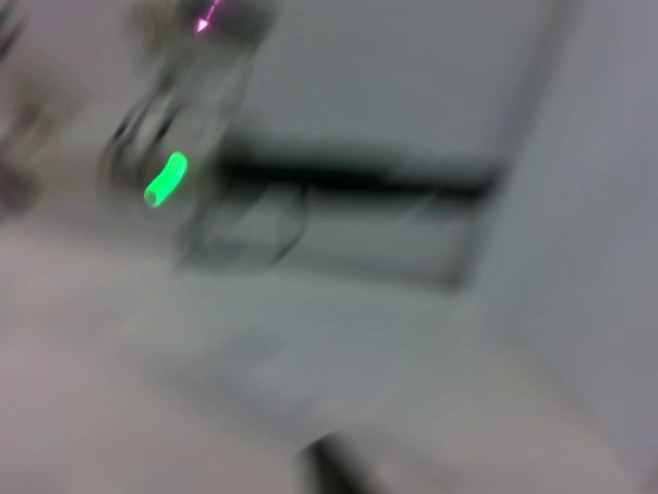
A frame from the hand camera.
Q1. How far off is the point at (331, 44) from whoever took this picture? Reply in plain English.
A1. Somewhere near 72.6 centimeters.

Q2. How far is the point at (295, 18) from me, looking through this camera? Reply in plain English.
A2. Maybe 70.5 centimeters.

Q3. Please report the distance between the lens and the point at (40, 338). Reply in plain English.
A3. Its depth is about 51.2 centimeters.

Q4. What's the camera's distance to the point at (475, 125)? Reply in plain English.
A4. I'd say 80.1 centimeters.

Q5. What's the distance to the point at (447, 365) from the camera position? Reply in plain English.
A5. Its depth is about 64.0 centimeters.

